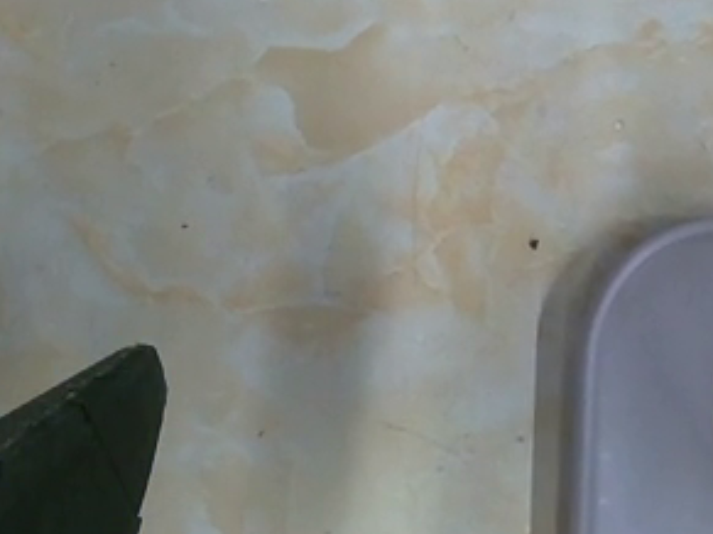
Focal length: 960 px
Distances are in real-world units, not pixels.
The spot at (684, 8) from the spot at (537, 189), distance?

~0.061 m

camera to the spot at (684, 292) distance pls

~0.235 m

Report the depth value at the spot at (177, 248).

~0.222 m

